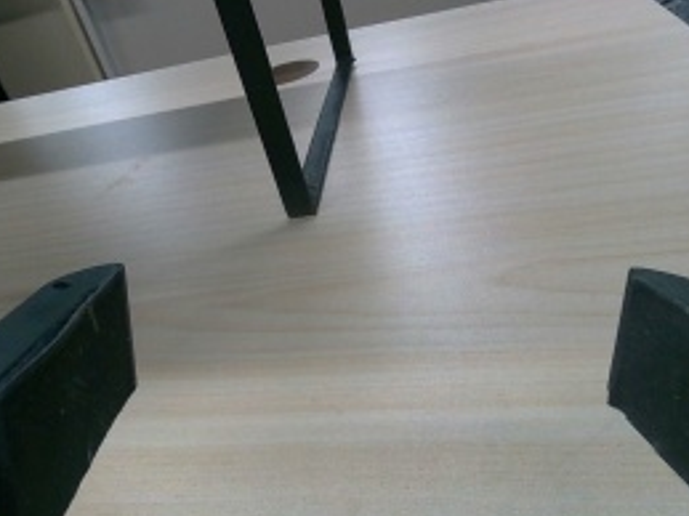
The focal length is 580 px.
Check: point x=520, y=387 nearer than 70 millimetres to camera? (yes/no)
no
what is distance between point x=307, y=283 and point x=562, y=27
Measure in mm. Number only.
254
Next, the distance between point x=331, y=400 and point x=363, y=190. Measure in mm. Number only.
110
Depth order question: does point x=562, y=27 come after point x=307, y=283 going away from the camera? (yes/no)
yes
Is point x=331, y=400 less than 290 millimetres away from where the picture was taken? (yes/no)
yes
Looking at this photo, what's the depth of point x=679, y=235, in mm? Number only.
179
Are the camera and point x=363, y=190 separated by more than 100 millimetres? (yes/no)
yes
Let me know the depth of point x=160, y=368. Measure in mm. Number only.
176
